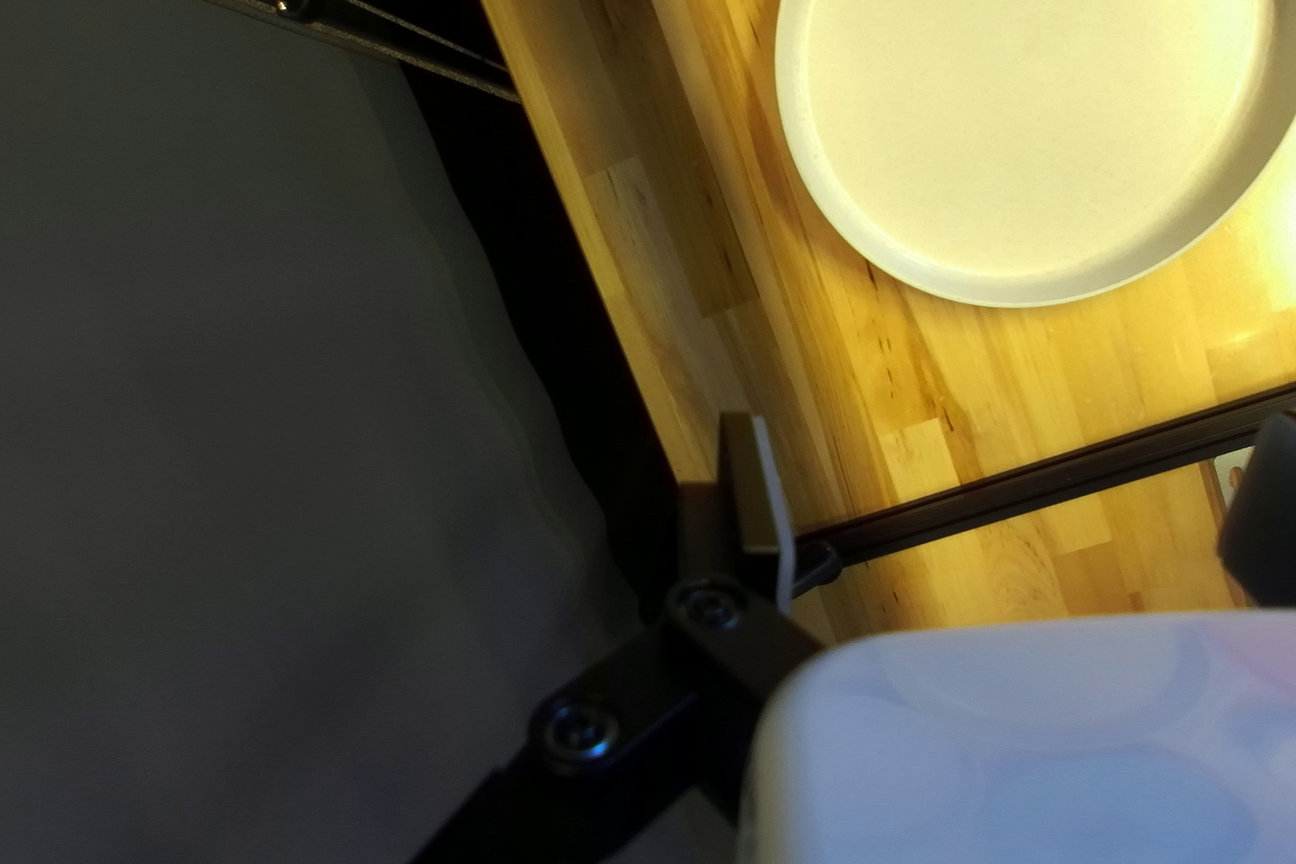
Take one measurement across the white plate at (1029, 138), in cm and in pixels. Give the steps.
Actual span ≈ 22.5 cm
Edges: (792, 152), (1272, 152)
Span in pixels = 1272 − 792 = 480 px
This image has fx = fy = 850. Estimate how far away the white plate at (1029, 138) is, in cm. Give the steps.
Depth = focal length × actual span ÷ span in pixels = 850 × 22.5 ÷ 480 = 39.8 cm
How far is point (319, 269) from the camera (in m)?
0.482
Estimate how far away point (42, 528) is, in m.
0.315
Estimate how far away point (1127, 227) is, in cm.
43.5
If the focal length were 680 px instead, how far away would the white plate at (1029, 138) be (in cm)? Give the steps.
Depth = focal length × actual span ÷ span in pixels = 680 × 22.5 ÷ 480 = 31.9 cm
